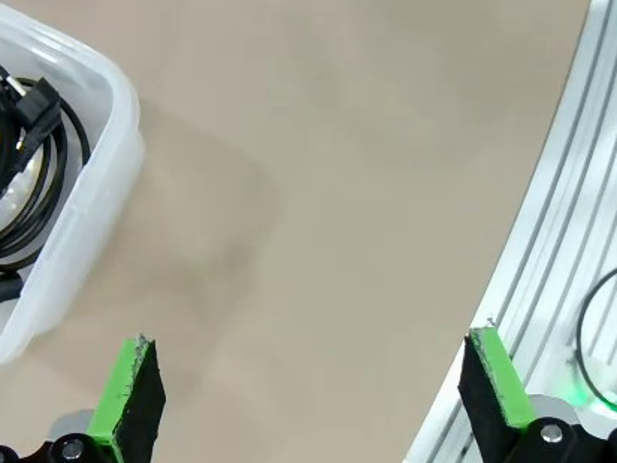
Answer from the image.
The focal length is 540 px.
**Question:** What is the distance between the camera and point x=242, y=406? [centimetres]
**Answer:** Around 38.6 cm.

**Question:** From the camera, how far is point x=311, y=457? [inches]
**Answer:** Close to 15.1 in.

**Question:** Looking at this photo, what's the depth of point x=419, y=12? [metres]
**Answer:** Somewhere near 0.424 m.

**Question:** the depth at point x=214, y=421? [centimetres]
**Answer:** That's 38.4 cm.

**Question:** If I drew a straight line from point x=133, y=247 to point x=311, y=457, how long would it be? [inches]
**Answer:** About 8.2 in.

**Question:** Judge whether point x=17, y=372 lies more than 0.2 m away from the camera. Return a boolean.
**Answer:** True

